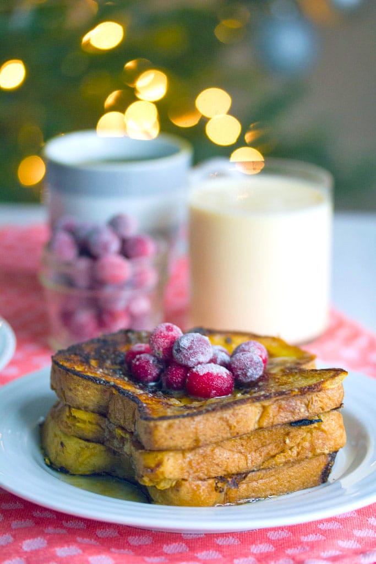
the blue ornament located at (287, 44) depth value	103 cm
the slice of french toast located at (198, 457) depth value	46 cm
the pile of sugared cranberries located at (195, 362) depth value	48 cm
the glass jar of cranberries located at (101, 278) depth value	66 cm
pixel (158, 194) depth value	73 cm
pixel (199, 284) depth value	69 cm
